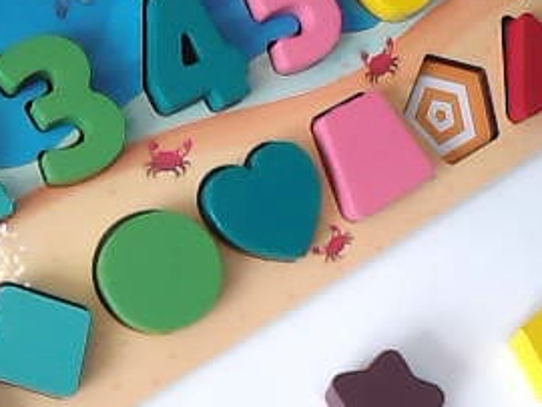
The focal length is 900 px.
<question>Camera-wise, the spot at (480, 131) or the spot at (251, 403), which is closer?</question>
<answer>The spot at (251, 403).</answer>
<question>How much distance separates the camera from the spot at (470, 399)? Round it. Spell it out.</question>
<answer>Twenty-eight centimetres.</answer>
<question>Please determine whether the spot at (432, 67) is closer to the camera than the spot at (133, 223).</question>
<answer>No.</answer>
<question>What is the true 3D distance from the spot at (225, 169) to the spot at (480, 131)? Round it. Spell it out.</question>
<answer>Nine centimetres.</answer>
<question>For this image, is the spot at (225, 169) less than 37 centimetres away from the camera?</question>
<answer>Yes.</answer>
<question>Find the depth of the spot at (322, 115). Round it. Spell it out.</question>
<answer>Twenty-eight centimetres.</answer>
